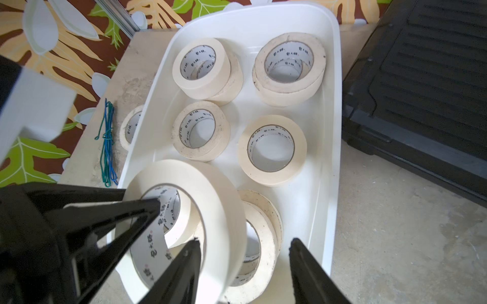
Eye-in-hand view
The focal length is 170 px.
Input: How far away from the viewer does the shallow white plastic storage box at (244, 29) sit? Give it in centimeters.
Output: 35.9
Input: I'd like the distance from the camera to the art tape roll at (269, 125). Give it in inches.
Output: 12.0
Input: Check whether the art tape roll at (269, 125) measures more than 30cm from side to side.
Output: no
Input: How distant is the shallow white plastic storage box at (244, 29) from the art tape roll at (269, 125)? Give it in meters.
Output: 0.209
